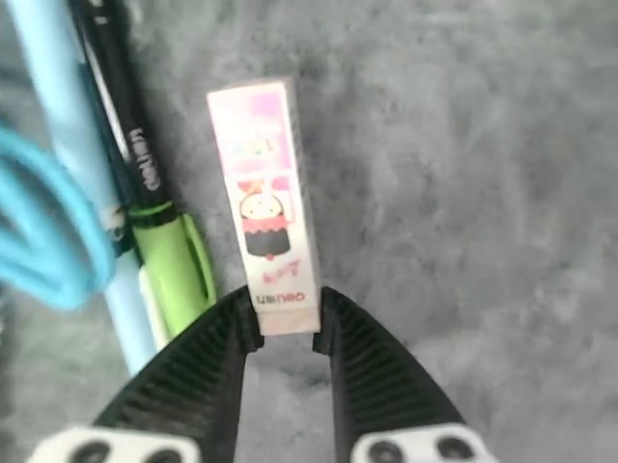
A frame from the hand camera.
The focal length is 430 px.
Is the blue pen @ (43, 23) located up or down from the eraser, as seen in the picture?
Up.
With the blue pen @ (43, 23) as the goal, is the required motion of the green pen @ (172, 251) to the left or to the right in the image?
Left.
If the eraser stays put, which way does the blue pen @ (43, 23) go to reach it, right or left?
Right.
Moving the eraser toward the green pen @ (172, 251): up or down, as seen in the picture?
Down.
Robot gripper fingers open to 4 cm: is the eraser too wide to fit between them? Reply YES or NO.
NO.
